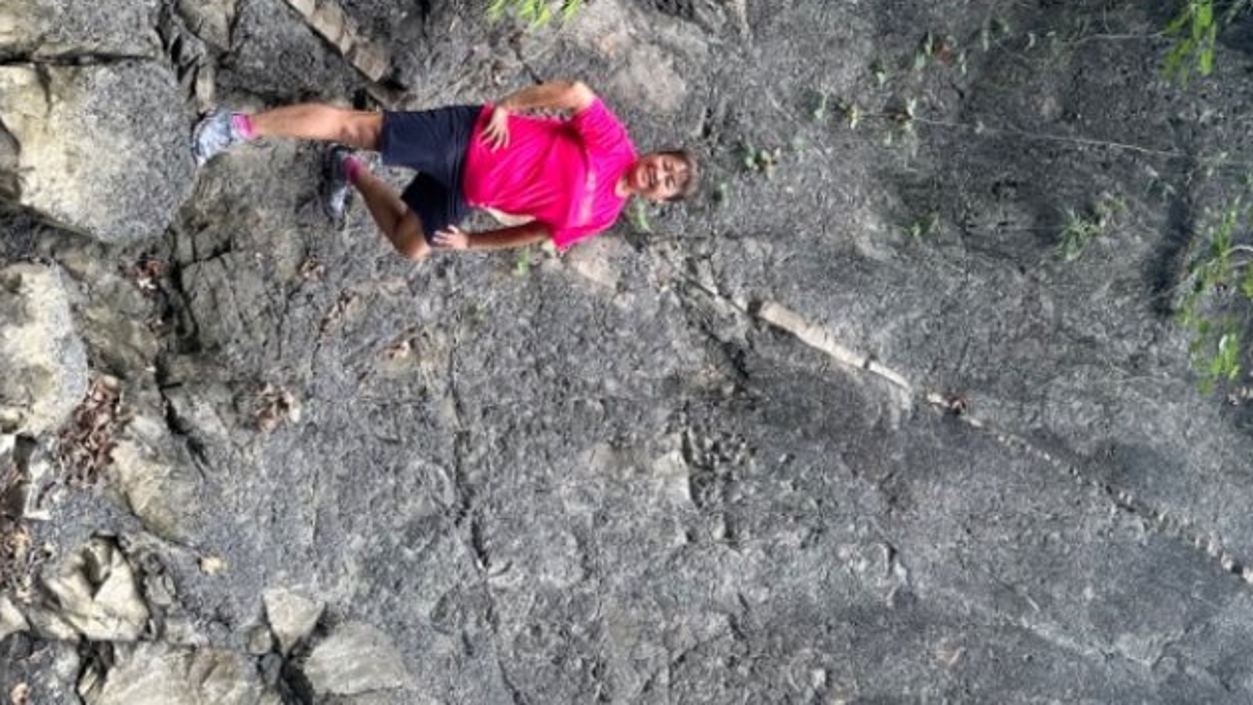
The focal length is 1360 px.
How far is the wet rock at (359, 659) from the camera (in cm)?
488.7
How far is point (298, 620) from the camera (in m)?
4.762
